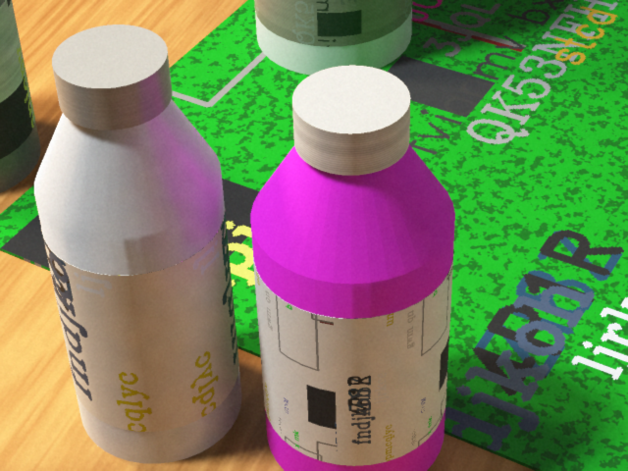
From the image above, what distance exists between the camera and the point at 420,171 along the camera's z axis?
0.359m

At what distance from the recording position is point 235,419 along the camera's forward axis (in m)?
0.434

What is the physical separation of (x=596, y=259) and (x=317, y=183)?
0.170m

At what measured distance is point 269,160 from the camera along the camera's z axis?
0.534m

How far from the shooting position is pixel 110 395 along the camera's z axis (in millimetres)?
404

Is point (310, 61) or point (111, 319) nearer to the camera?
point (111, 319)

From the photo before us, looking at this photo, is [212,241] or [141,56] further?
[212,241]

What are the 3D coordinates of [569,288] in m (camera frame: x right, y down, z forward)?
(0.089, 0.019, 0.474)

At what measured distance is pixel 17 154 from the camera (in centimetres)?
52.3

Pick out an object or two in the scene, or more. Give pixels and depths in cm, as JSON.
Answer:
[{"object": "bottle", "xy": [138, 252], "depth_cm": 36.5}]

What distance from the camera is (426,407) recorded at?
1.294ft

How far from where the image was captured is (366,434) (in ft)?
1.276

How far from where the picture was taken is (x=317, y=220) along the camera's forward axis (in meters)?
0.350

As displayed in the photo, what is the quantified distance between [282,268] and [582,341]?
0.140 metres

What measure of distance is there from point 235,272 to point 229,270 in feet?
0.274

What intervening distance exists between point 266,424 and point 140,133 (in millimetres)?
111

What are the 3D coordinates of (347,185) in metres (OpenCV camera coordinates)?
(0.009, -0.013, 0.346)
